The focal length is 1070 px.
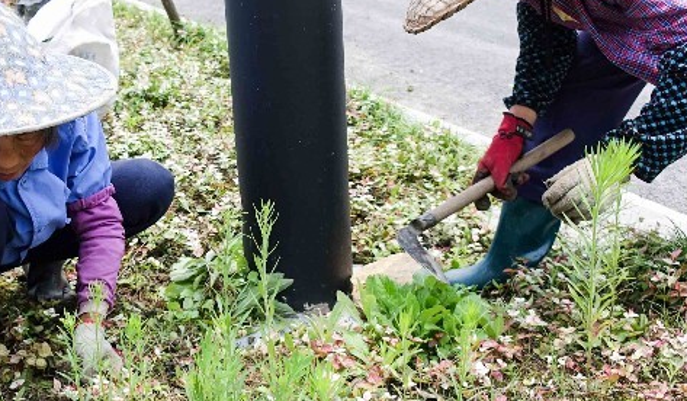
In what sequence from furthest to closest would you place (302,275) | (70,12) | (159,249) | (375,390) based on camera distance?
(70,12), (159,249), (302,275), (375,390)

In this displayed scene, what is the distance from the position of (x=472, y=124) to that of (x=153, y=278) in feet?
6.60

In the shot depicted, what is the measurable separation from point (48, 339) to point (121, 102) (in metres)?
2.06

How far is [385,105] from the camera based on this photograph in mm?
4492

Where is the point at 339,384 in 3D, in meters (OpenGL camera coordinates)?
(-0.01, -0.34, -2.04)

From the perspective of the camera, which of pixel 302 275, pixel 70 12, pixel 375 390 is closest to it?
pixel 375 390

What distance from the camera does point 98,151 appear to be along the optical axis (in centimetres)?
275

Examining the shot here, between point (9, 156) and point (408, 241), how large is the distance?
1083mm

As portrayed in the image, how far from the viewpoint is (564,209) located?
7.74 ft

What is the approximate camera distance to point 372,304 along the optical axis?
253 centimetres

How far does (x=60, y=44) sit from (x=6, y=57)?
159 cm

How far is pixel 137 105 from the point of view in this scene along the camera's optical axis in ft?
15.1

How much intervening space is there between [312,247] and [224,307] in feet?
1.19

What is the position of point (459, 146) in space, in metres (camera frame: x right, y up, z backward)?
(0.43, 0.20, -4.01)

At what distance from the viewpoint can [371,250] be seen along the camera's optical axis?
3210mm

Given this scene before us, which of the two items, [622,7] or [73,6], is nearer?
[622,7]

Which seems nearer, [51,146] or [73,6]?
[51,146]

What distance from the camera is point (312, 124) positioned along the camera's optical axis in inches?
102

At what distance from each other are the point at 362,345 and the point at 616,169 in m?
0.72

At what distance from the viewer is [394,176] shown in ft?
12.2

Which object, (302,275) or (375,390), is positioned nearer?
(375,390)

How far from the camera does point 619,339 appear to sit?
2.42m

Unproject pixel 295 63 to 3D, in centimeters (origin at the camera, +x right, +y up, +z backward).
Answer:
(-11, 32, -253)
